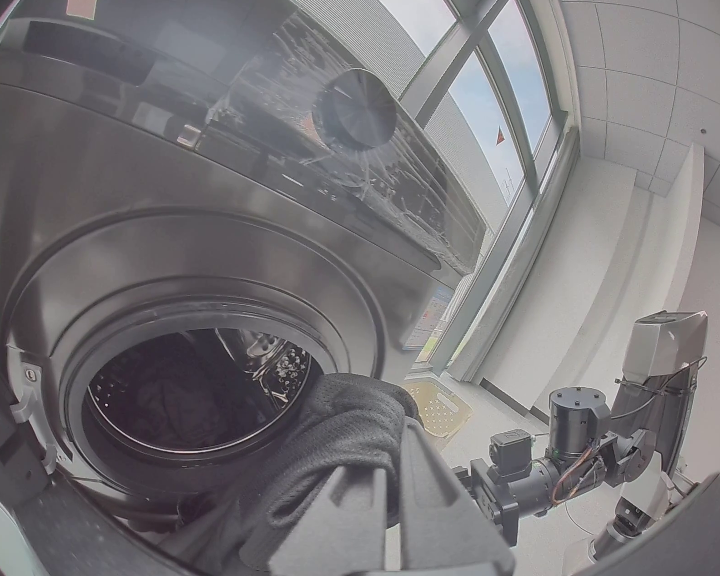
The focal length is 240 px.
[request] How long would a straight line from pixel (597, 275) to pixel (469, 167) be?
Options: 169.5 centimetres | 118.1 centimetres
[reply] 169.5 centimetres
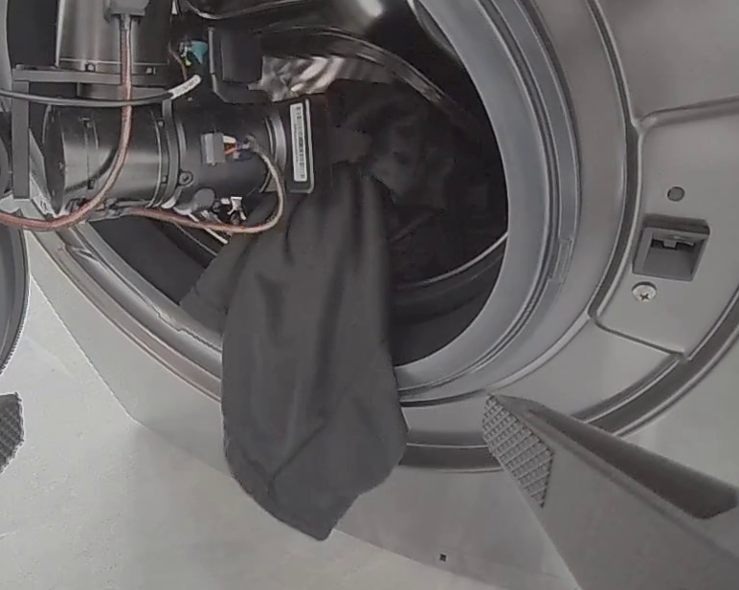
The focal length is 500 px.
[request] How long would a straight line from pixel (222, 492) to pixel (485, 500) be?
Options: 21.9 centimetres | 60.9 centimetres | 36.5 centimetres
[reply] 36.5 centimetres
